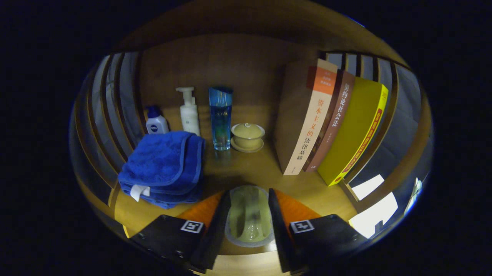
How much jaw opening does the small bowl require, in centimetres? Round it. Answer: 8 cm
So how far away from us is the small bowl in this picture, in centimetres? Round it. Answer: 33 cm
